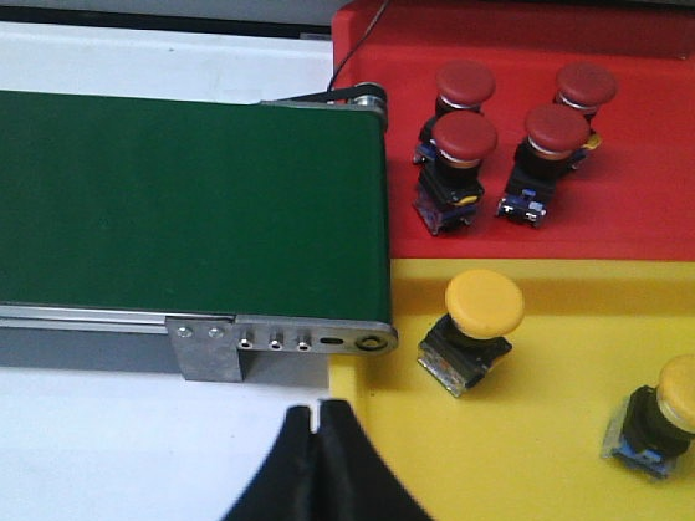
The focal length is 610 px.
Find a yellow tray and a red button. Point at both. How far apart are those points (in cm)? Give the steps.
Yellow tray: pixel (500, 460), depth ≈ 32.8 cm
Red button: pixel (464, 136), depth ≈ 35.6 cm
Gap across the image ≈ 18.0 cm
Depth gap = 35.6 - 32.8 = 2.8 cm
Straight-line distance = √(gap across the image² + depth gap²) = √(18.0² + 2.8²) = 18.2 cm
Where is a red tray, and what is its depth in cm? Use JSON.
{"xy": [638, 202], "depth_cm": 43.5}
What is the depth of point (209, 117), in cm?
36.6
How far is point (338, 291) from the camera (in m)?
0.304
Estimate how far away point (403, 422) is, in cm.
33.9
